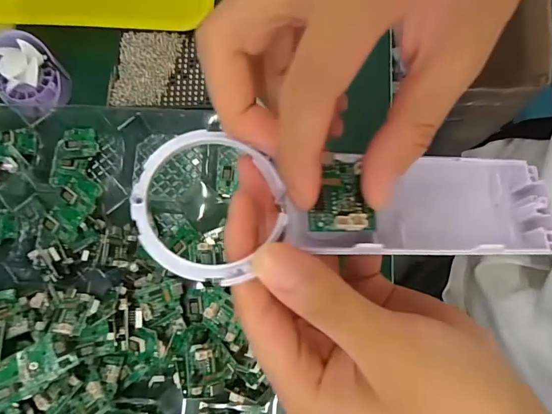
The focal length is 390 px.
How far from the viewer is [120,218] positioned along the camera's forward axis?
0.348 meters

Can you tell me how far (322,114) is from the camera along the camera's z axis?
0.127 metres

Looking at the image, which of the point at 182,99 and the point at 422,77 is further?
the point at 182,99

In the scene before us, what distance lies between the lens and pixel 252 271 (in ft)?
0.460

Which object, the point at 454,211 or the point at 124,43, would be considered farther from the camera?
the point at 124,43

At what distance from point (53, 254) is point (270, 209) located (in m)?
0.246

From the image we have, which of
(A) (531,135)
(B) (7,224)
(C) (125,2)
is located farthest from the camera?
(C) (125,2)

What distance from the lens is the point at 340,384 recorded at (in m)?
0.154

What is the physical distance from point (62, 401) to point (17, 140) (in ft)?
0.792

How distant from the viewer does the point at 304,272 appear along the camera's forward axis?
138mm

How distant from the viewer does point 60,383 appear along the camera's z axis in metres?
0.275

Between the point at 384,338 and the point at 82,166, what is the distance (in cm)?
32.2

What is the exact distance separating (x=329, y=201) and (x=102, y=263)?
0.751 ft

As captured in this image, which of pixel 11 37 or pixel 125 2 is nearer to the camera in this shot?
pixel 11 37

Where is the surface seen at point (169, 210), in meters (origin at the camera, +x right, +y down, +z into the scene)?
(-0.098, 0.004, 0.354)

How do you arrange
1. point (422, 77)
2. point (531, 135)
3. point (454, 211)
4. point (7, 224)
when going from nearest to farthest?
point (422, 77)
point (454, 211)
point (7, 224)
point (531, 135)

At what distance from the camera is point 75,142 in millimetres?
357

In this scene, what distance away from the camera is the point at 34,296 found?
0.304 metres

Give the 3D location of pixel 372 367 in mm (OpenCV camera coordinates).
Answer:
(35, 58, 143)

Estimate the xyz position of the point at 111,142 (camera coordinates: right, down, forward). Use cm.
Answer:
(-15.9, -6.2, 37.3)

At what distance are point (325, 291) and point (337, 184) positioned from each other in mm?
45

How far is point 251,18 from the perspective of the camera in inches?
5.04

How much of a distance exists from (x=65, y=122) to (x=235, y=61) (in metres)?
0.302
